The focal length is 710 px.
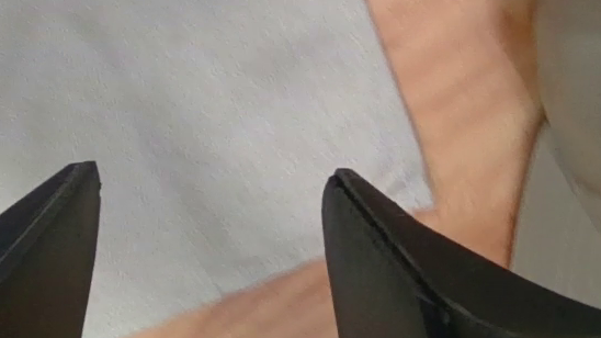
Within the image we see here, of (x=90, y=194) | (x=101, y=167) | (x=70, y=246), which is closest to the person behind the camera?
(x=70, y=246)

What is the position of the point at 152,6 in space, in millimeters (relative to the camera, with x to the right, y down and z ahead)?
(-53, -59, 247)

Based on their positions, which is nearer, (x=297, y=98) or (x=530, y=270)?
(x=297, y=98)

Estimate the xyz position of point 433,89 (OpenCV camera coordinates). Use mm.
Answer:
(49, -30, 270)

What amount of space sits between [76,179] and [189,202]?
0.511 ft

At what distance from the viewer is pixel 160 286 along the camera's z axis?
0.308m

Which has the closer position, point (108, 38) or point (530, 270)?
point (108, 38)

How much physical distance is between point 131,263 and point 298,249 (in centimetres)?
7.2

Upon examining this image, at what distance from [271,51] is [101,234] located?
4.22 inches

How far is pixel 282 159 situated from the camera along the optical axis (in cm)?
28.1

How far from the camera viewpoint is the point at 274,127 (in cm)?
27.4

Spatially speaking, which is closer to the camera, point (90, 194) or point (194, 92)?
point (90, 194)

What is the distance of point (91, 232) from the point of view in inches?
5.74

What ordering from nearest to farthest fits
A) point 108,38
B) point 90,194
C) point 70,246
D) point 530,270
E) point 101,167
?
point 70,246
point 90,194
point 108,38
point 101,167
point 530,270

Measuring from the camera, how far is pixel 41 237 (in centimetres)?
10.2

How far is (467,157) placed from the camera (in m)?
0.285

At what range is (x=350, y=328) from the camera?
132 mm

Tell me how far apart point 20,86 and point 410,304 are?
21.3cm

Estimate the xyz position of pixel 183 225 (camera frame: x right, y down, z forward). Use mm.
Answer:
(-49, 23, 293)

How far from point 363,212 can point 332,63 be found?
15.2cm

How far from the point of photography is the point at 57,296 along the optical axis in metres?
0.114

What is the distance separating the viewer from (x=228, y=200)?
0.947 ft

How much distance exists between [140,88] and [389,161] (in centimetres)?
10.1
